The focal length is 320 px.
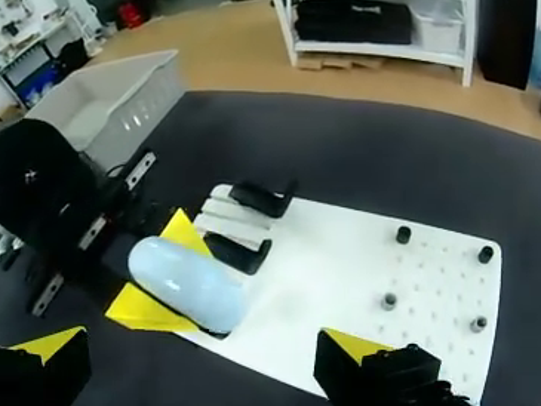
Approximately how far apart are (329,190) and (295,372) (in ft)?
0.568

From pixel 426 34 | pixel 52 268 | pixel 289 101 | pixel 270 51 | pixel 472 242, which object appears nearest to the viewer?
pixel 52 268

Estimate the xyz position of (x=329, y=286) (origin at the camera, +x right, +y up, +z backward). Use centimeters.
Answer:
(4.9, -6.6, -24.3)

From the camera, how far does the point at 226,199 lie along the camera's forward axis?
321mm

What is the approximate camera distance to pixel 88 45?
11.007ft

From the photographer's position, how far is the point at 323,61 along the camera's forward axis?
183.6 cm

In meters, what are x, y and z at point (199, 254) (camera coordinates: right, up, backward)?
(-0.029, -0.021, -0.124)

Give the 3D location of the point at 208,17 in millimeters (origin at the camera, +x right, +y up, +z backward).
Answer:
(-605, 2122, -3061)

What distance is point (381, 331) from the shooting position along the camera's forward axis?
0.695 ft

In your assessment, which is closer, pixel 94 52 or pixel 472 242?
pixel 472 242

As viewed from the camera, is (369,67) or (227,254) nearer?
(227,254)

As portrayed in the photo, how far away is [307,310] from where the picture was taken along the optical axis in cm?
23.4

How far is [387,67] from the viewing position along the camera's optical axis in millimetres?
1745

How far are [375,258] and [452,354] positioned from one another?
10.4 cm

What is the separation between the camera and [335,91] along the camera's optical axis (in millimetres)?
1681

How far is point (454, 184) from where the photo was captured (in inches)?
11.05

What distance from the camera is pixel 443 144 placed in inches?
12.40

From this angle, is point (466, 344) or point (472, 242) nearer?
point (466, 344)

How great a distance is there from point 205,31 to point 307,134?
292.5 cm

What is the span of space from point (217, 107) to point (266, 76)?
1.613 m

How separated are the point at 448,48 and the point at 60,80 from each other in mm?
3789

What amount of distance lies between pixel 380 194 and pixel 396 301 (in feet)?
0.369

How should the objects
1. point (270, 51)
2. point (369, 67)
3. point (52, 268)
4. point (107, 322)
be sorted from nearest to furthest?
point (52, 268), point (107, 322), point (369, 67), point (270, 51)
